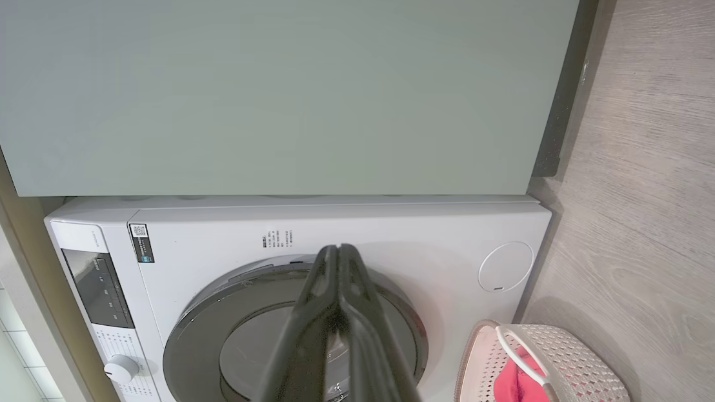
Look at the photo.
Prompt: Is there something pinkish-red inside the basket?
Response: Yes, there is a pinkish-red item inside the basket.

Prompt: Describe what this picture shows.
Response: A sideways view shows a white front-loading washing machine beside a grey-green panel, with a light perforated basket on a wood-look floor and dark gripper fingers in front.

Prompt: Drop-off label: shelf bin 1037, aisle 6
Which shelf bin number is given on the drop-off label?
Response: The label gives shelf bin 1037.

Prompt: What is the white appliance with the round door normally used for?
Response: Washing clothes

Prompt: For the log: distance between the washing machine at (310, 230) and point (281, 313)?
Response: Approx. 0.170 metres.

